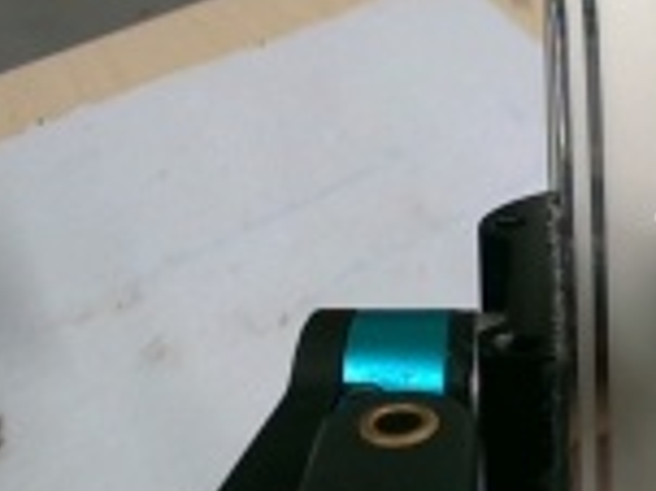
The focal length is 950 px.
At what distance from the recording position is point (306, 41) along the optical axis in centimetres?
57.3

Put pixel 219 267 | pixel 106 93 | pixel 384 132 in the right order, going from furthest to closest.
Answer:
pixel 106 93 → pixel 384 132 → pixel 219 267

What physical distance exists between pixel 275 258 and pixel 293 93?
0.399 feet

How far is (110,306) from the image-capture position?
1.501ft

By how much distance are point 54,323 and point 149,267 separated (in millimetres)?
47

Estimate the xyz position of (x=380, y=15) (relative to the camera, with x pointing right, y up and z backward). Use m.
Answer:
(0.033, 0.140, -0.581)

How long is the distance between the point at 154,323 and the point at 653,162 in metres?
0.374

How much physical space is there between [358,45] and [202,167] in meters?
0.124

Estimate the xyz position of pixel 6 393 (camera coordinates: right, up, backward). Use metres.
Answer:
(-0.130, -0.062, -0.434)

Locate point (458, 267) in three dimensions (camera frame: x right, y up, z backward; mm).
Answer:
(61, -10, -440)

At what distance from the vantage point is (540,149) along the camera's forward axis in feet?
1.584

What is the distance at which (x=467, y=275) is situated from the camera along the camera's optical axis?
435mm

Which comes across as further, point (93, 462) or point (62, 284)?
point (62, 284)

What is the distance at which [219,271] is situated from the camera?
461 millimetres

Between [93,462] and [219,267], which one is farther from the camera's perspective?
[219,267]

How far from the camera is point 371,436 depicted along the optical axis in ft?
0.226

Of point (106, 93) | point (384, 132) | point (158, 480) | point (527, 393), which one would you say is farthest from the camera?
point (106, 93)

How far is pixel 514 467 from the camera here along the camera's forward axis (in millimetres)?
80

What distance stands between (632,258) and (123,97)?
497 mm

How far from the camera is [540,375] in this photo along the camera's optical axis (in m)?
0.077

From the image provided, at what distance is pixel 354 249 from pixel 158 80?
0.179 m

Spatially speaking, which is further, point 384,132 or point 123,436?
point 384,132

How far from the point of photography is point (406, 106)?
0.521 m
